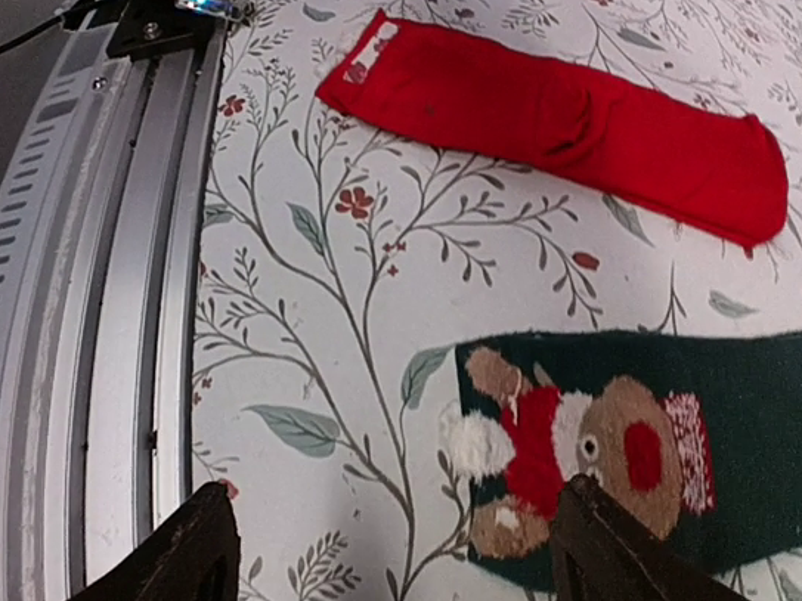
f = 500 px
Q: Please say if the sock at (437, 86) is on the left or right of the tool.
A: right
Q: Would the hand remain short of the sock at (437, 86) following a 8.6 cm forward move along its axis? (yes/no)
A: yes
